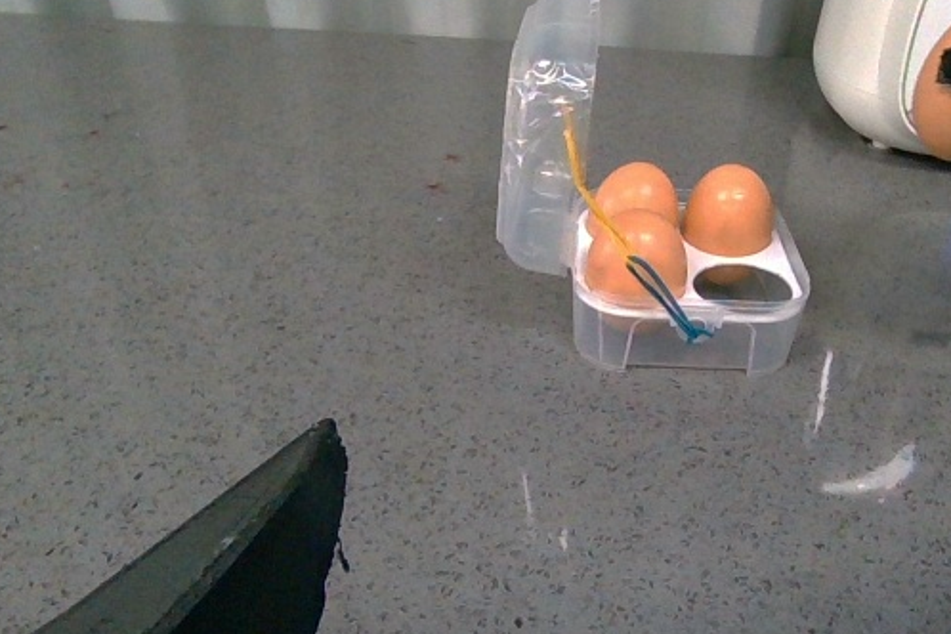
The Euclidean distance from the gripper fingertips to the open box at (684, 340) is 214 mm.
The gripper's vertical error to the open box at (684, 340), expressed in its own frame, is 106 mm down.
